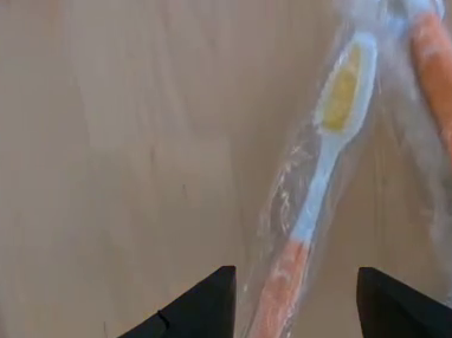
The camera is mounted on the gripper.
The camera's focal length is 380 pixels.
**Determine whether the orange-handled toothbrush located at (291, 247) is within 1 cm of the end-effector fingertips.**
no

